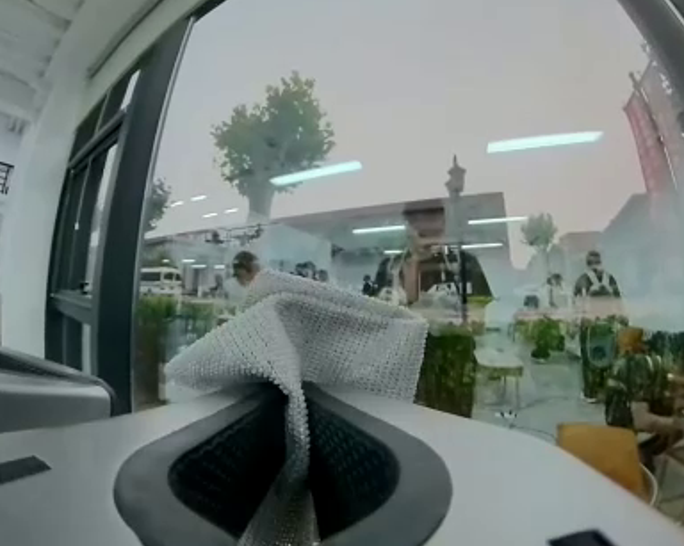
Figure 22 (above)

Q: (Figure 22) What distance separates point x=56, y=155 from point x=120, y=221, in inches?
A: 43.7 in
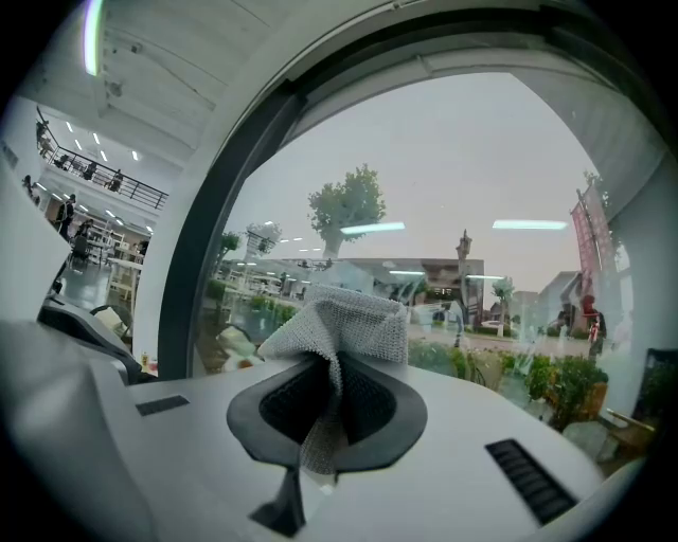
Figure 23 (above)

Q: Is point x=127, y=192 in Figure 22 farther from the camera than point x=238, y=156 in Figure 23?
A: yes
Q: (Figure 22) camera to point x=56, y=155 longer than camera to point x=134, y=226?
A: yes
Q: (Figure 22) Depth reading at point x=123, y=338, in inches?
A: 28.3 in
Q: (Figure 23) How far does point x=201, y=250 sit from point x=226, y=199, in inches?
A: 9.6 in
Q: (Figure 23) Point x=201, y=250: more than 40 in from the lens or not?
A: no
